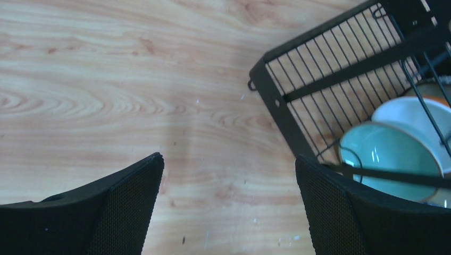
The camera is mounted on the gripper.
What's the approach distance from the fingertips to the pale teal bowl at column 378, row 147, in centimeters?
10.0 centimeters
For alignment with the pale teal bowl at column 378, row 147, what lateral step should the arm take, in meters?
0.198 meters to the right
